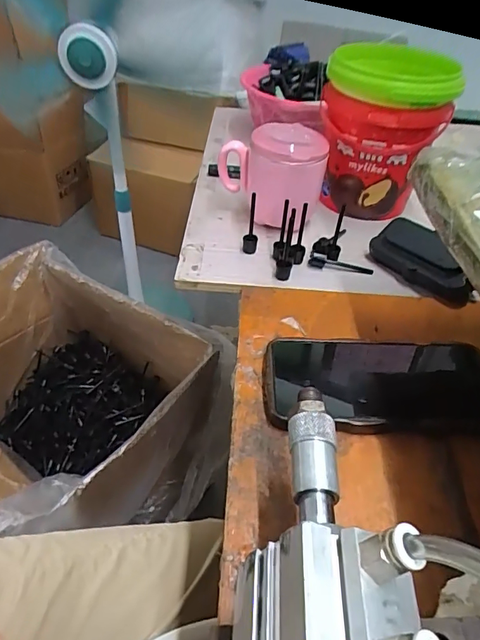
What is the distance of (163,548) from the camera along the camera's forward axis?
420 mm

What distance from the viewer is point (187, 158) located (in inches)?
54.93

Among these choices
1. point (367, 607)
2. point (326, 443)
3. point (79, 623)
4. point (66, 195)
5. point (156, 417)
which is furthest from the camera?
point (66, 195)

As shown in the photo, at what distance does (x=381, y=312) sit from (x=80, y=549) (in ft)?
1.10

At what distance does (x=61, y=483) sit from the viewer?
64.4cm

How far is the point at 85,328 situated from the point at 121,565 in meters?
0.70

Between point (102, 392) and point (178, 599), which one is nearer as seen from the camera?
point (178, 599)

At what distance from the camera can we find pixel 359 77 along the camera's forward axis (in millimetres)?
460

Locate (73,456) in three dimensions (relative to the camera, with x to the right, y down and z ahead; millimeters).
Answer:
(-319, 261, 878)

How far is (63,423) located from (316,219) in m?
0.68

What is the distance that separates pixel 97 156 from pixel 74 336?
76.8 centimetres

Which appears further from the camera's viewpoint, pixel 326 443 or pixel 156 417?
pixel 156 417

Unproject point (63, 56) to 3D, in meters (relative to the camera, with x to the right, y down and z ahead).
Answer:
(-0.329, -0.489, 0.853)

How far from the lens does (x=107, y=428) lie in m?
0.89

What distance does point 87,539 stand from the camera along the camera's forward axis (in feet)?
1.37

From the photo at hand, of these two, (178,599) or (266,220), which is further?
(266,220)

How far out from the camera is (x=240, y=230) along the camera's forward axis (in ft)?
1.61

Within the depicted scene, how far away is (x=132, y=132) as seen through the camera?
5.299 ft

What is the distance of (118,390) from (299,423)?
0.74 meters

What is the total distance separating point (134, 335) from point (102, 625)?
56.9 centimetres

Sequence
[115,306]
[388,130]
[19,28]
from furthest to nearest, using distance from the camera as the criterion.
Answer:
1. [19,28]
2. [115,306]
3. [388,130]

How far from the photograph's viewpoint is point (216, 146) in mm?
668

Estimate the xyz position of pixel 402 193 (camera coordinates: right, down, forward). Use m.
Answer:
(0.179, -0.139, 0.505)
